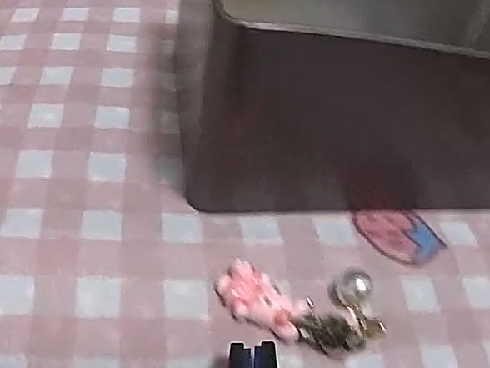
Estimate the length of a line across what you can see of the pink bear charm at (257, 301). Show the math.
Real size ≈ 2.6 cm
Endpoints: (220, 276), (297, 328)
Apparent size = √((297 - 220)² + (328 - 276)²) = 93 px
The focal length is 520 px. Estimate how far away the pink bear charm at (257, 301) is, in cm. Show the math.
Depth = focal length · real size / apparent size = 520 · 2.6 / 93 = 14.5 cm
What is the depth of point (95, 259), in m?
0.140
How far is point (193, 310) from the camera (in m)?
0.137
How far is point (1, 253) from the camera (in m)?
0.135
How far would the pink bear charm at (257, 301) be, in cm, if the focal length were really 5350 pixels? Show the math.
Depth = focal length · real size / apparent size = 5350 · 2.6 / 93 = 149.6 cm
